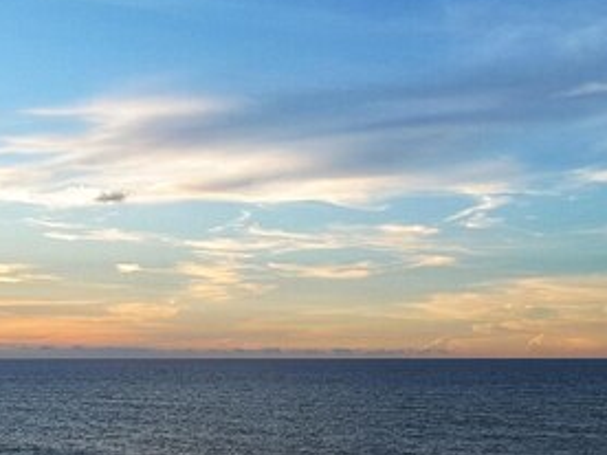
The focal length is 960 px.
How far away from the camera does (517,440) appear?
183ft

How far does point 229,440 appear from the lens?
5814 cm

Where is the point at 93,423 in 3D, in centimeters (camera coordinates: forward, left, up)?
(7031, 1573, -1465)

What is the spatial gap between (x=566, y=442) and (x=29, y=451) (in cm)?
3017

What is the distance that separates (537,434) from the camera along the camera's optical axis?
59322 millimetres

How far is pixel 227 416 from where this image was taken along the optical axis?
256ft

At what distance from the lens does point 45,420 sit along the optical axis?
73.3m

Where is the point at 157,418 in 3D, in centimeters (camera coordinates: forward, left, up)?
(7533, 1169, -1529)

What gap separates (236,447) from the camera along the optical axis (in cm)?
5445

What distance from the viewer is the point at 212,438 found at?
196 feet

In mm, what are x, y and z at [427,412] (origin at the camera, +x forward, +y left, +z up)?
(79045, -10226, -15301)

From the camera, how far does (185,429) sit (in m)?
65.9

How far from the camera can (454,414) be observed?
76.7 meters
